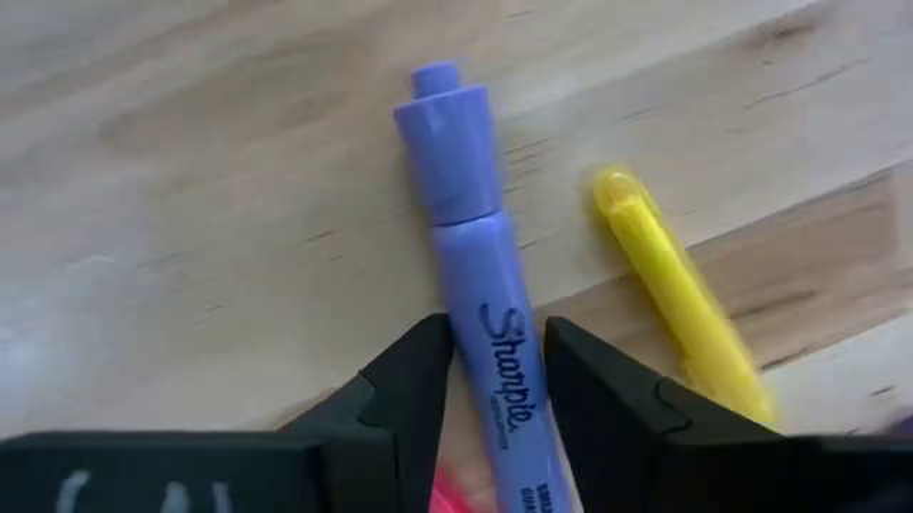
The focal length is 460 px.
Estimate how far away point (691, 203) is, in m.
0.10
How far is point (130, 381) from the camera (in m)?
0.10
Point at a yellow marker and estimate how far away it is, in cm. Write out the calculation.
Location: (679, 299)
Edge pixels: (659, 315), (708, 286)
Apparent size = √((708 − 659)² + (315 − 286)²) = 57 px
True size ≈ 1.2 cm
Distance from the camera = focal length × true size / apparent size = 460 × 1.2 / 57 = 9.7 cm
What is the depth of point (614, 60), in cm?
9.1
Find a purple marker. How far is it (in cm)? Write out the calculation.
Location: (481, 305)
Edge pixels: (446, 300), (524, 283)
Apparent size = √((524 − 446)² + (300 − 283)²) = 80 px
True size ≈ 1.6 cm
Distance from the camera = focal length × true size / apparent size = 460 × 1.6 / 80 = 9.2 cm
